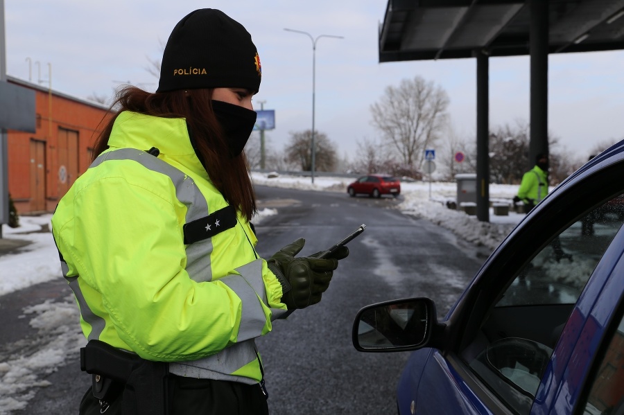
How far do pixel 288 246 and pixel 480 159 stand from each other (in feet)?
50.9

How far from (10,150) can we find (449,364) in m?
19.5

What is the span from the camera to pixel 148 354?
54.4 inches

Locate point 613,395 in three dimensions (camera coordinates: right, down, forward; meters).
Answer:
(0.55, 0.34, 1.07)

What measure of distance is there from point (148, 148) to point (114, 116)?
0.90ft

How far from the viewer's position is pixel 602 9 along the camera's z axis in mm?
12742

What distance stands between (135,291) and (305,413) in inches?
107

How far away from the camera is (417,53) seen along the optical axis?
16.9 meters

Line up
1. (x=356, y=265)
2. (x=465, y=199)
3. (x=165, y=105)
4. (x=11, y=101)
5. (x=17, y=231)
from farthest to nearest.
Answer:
(x=465, y=199) → (x=17, y=231) → (x=11, y=101) → (x=356, y=265) → (x=165, y=105)

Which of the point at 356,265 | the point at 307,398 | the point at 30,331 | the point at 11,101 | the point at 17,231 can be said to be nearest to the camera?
the point at 307,398

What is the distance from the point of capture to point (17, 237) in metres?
13.5

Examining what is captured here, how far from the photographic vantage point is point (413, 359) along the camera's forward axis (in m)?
2.15

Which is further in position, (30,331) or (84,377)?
(30,331)

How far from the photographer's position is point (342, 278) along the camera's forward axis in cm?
850

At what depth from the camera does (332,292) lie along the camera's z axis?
745 cm

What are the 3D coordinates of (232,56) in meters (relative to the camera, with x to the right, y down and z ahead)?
(-0.23, -0.44, 1.73)

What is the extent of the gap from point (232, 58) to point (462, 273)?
765cm

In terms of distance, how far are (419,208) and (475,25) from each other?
12.4 metres

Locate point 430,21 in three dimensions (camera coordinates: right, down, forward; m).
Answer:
(2.72, -4.28, 13.59)

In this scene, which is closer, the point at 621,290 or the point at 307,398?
the point at 621,290

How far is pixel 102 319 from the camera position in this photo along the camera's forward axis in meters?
1.52

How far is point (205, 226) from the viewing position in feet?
4.92

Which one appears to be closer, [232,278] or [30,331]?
[232,278]
